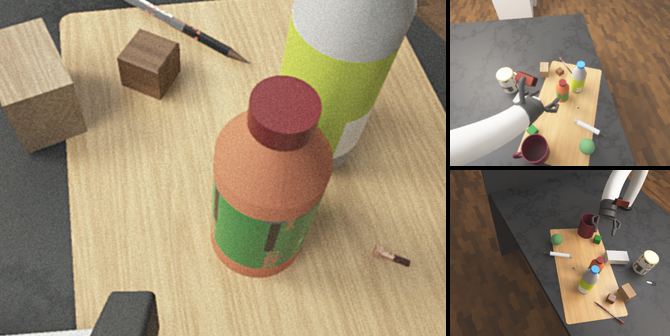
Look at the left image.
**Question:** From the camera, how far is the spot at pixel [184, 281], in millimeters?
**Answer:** ~306 mm

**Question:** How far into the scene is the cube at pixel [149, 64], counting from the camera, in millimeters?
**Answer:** ~348 mm

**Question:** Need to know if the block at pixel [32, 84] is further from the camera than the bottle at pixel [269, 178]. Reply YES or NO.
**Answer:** YES

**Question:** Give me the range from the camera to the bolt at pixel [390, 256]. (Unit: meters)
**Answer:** ~0.312 m

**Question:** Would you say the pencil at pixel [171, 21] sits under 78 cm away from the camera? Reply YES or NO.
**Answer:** YES

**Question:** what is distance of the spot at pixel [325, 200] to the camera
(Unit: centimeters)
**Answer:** ~33.6 cm

